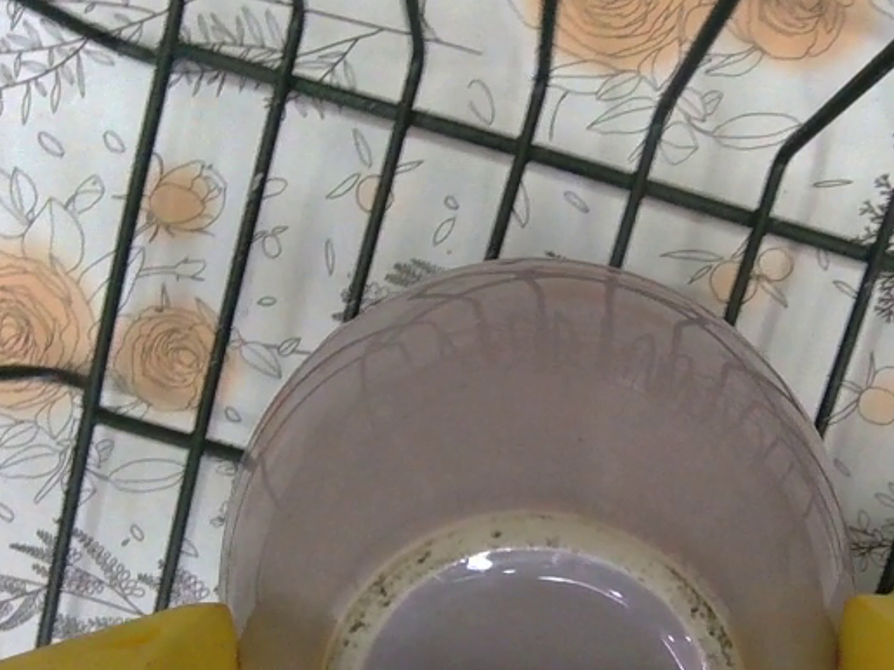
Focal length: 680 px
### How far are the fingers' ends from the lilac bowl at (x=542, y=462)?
About 1.0 in

